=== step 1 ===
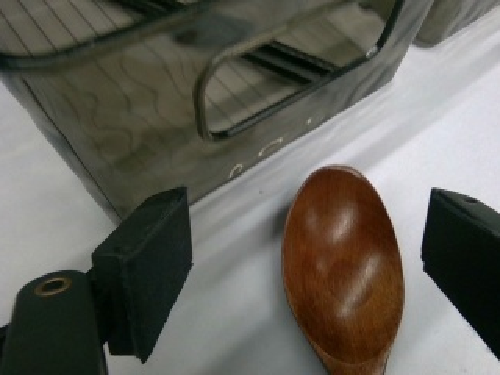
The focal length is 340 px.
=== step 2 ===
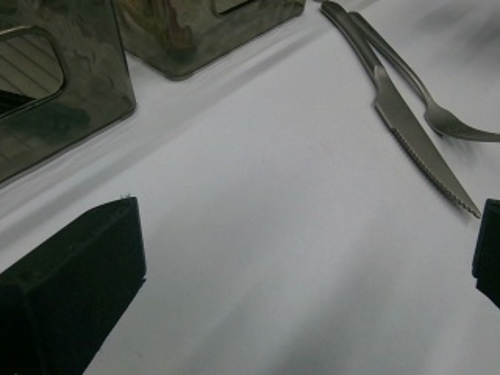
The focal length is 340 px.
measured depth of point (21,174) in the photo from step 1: 14 cm
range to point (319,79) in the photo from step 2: 24 cm
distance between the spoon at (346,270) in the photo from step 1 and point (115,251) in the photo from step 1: 8 cm
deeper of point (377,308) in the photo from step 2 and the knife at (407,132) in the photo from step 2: The knife at (407,132) in the photo from step 2
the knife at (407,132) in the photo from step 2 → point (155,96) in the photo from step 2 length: 16 cm
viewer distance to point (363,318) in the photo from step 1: 11 cm
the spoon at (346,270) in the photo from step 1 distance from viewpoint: 11 cm
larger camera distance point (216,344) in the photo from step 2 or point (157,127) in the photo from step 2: Point (157,127) in the photo from step 2
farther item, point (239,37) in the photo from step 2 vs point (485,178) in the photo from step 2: Point (239,37) in the photo from step 2
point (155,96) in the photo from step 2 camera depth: 22 cm
